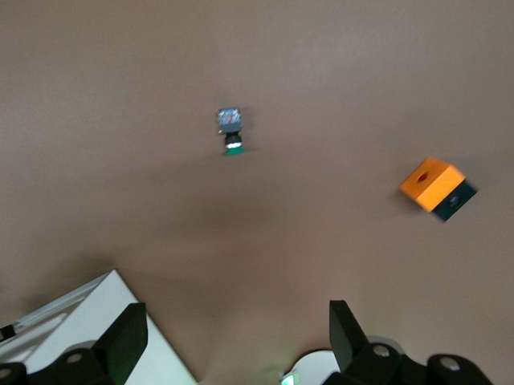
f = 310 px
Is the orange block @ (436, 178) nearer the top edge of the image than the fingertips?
yes
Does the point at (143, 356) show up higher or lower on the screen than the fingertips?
lower
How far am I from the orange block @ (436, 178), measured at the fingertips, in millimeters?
438
